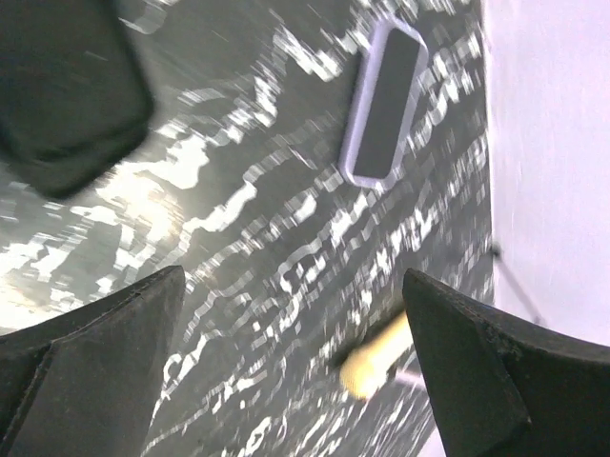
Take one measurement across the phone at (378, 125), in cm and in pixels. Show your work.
Real size ≈ 16.0 cm
Opposite edges: (362, 187), (405, 23)
Apparent size = √((405 − 362)² + (187 − 23)²) = 170 px
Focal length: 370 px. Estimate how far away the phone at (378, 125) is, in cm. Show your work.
Depth = focal length × real size ÷ apparent size = 370 × 16.0 ÷ 170 = 34.8 cm
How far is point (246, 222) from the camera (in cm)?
31.0
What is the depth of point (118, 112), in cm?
21.4
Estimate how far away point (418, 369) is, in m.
0.659
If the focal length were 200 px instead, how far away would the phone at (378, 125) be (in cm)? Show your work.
Depth = focal length × real size ÷ apparent size = 200 × 16.0 ÷ 170 = 18.8 cm
